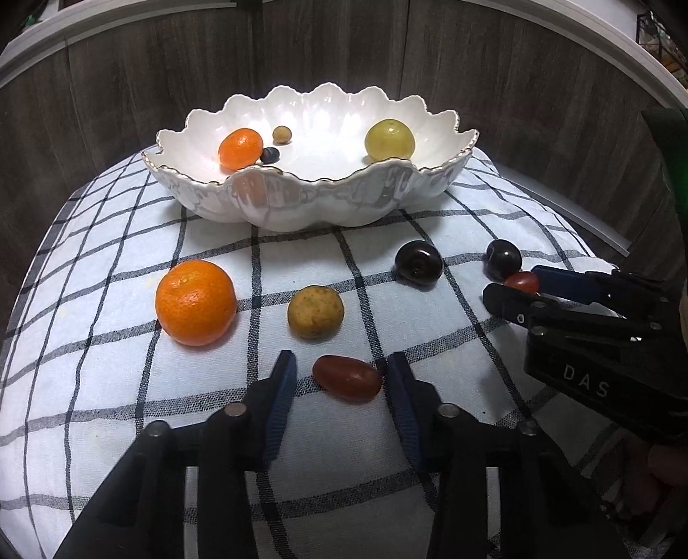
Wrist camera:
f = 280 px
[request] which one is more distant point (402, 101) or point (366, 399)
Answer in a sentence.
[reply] It would be point (402, 101).
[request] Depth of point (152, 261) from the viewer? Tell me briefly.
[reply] Roughly 16.9 cm from the viewpoint.
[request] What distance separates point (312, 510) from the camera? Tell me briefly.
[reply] 7.9 cm from the camera.
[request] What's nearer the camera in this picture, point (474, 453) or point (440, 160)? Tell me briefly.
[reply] Point (474, 453), by the look of it.
